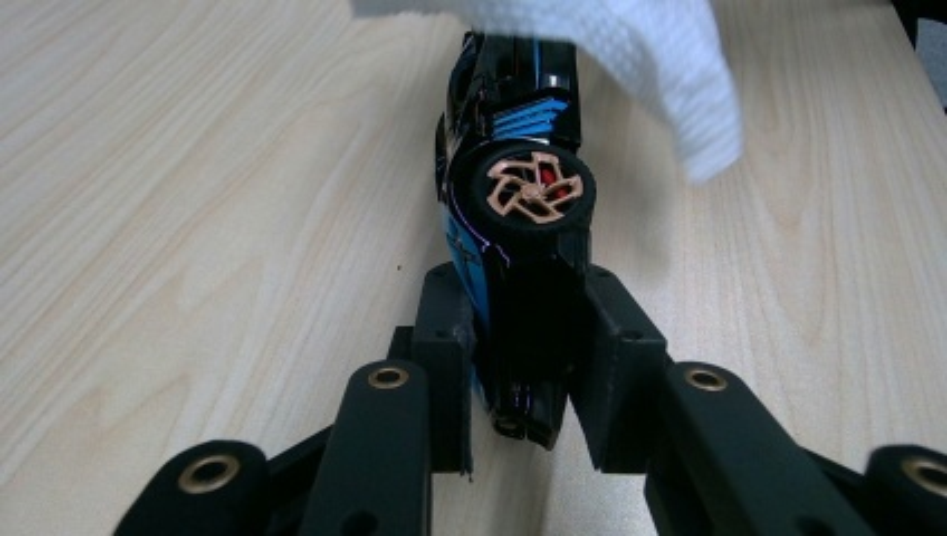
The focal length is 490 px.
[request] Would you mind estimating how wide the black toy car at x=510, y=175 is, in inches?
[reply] 0.9 inches
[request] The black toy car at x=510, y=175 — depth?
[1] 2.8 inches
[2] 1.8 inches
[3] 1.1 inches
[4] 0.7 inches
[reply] 1
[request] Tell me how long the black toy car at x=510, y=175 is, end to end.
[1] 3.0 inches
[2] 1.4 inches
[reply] 1
